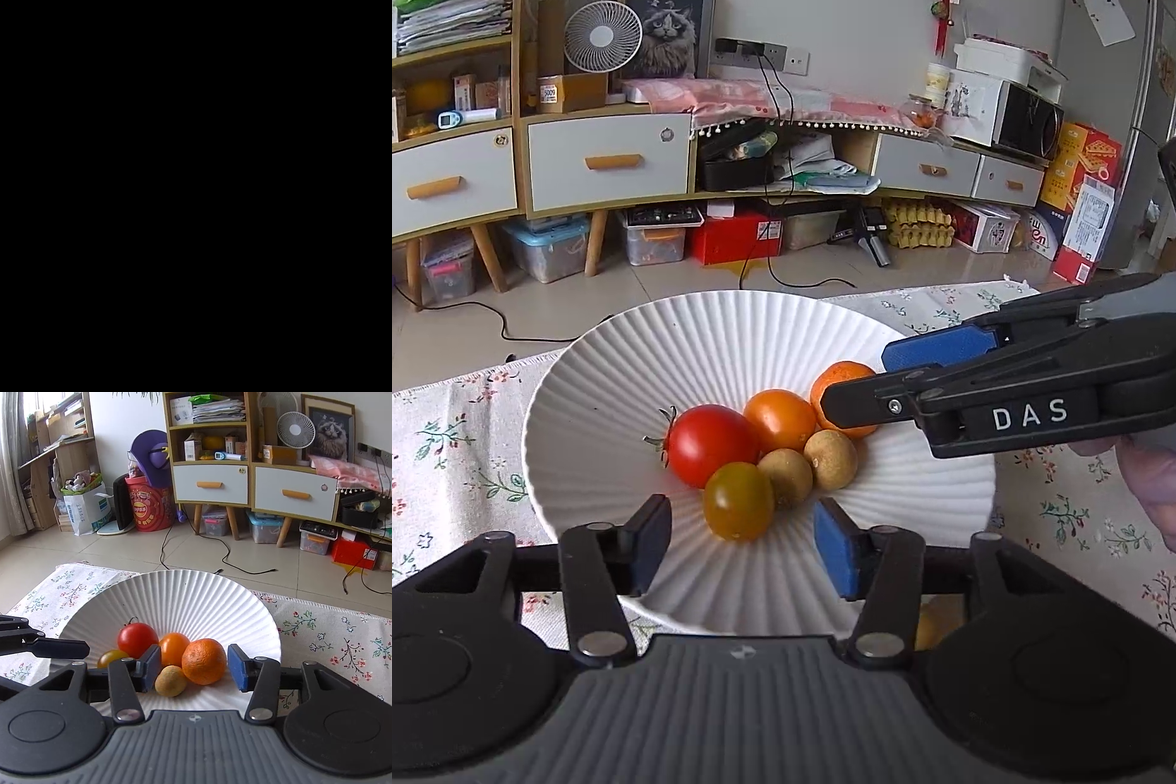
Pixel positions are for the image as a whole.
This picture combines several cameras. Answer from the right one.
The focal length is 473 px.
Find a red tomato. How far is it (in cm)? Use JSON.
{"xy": [713, 444], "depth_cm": 18.8}
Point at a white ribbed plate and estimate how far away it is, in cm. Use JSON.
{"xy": [605, 409], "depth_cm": 21.0}
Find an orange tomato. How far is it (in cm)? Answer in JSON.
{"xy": [780, 419], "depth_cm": 20.8}
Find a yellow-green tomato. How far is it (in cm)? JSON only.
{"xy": [739, 501], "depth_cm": 16.8}
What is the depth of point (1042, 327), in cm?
15.9
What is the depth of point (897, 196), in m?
1.23
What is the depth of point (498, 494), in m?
0.20
